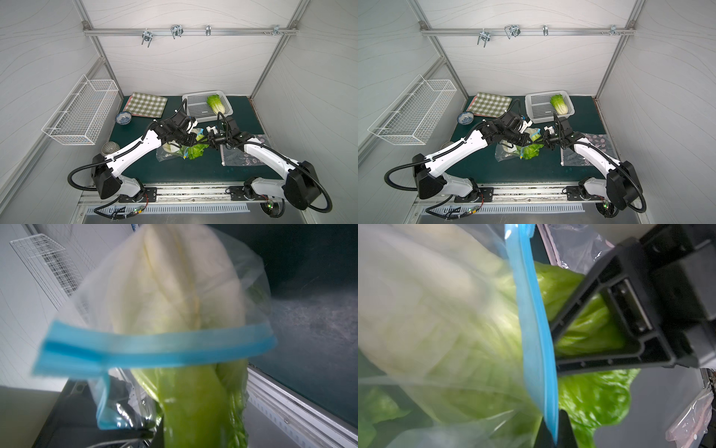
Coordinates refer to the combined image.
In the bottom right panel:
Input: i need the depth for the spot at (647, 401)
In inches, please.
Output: Roughly 20.2 inches from the viewpoint.
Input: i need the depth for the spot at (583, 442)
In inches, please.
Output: Roughly 5.5 inches from the viewpoint.
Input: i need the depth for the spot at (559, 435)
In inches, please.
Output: Roughly 3.1 inches from the viewpoint.
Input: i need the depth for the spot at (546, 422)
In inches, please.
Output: Roughly 3.4 inches from the viewpoint.
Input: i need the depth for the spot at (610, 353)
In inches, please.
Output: Roughly 4.5 inches from the viewpoint.
